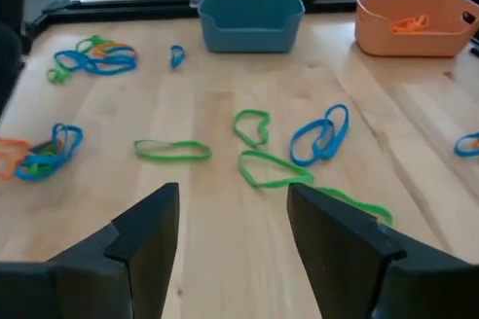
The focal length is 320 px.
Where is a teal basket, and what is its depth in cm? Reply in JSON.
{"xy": [250, 22], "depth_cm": 53.2}
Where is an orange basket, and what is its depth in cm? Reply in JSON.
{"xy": [404, 14], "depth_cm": 49.0}
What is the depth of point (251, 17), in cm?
52.7
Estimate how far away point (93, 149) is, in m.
0.33
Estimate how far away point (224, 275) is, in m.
0.22
